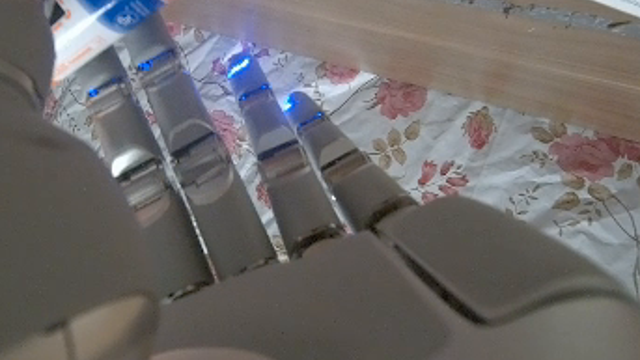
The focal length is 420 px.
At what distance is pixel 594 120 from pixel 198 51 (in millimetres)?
492

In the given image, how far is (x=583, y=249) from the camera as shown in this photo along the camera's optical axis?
1.655 feet

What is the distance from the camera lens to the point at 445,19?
341 mm

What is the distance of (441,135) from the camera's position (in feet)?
1.796

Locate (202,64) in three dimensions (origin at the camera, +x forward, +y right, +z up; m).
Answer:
(0.612, -0.182, 0.163)

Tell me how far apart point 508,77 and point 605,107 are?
85 mm

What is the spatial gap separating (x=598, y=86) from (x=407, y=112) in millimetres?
204

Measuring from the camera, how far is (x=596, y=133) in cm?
52.5

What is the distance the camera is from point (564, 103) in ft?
1.501

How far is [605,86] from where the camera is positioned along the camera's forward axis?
1.263 ft

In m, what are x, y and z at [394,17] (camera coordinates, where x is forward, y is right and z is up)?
(0.365, 0.058, 0.125)

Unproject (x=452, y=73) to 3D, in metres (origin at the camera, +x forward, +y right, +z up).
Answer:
(0.468, 0.132, 0.103)

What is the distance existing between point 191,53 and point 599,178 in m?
0.533

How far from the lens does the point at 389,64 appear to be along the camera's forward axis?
1.645 ft

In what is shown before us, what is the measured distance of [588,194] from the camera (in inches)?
20.21

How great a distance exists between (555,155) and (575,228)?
7.5 centimetres

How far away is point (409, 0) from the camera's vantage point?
0.324 meters
